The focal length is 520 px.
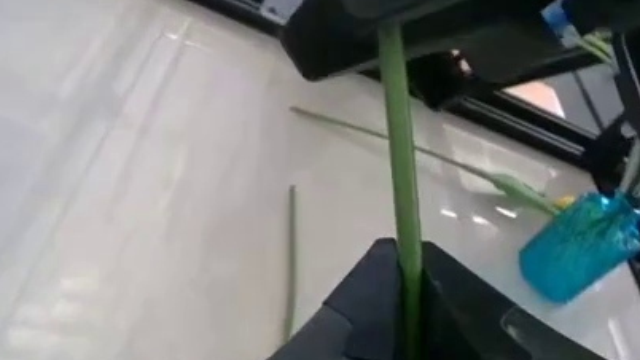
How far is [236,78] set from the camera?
0.47 metres

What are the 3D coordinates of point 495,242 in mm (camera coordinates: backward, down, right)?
(-463, 58, 162)

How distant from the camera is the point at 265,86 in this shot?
0.48m

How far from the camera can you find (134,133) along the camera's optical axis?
1.250 ft

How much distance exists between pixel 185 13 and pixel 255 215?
9.27 inches

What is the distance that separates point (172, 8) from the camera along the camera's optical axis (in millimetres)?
496

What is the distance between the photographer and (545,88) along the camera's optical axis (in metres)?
0.72

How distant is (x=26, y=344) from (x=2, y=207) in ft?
0.28

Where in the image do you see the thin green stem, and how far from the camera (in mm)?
(405, 230), 94 mm

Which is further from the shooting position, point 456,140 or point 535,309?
point 456,140

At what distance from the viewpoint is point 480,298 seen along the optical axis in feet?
0.25

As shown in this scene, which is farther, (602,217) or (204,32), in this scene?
(204,32)

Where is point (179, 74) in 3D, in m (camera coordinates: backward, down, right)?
(-0.440, -0.089, -0.117)

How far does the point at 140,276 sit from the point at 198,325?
4.5cm

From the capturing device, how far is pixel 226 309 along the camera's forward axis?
321 mm

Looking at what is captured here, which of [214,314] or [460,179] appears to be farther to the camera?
[460,179]

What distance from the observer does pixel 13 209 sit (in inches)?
12.18

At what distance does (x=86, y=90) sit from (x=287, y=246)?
187mm
